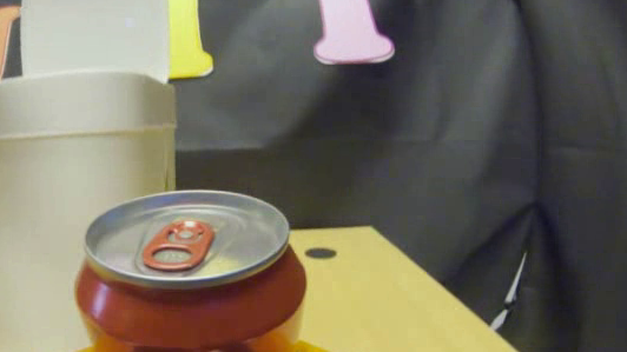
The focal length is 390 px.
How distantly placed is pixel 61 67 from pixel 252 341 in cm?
43.4

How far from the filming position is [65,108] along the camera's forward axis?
0.206 metres

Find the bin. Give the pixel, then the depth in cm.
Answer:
[53,216], 21.7 cm

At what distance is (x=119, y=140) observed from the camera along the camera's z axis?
23.1 centimetres

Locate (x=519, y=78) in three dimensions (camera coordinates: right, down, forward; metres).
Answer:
(0.500, -0.248, 0.756)

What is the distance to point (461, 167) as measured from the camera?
2.597 ft

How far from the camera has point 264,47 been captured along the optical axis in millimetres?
727

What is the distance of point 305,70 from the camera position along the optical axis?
2.383 feet

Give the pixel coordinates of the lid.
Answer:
(97, 18)

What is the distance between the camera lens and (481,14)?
29.02 inches

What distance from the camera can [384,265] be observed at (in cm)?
59.0

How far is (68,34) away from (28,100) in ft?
0.731

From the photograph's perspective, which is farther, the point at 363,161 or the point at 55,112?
the point at 363,161

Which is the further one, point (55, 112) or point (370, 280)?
point (370, 280)

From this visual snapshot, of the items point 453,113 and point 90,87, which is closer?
point 90,87

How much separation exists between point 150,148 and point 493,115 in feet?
2.443

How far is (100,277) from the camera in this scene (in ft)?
0.257

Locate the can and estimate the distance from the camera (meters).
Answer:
(193, 327), 0.076 meters

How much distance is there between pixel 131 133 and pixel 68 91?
0.057 meters

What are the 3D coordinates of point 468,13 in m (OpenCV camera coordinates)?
(0.385, -0.408, 0.737)
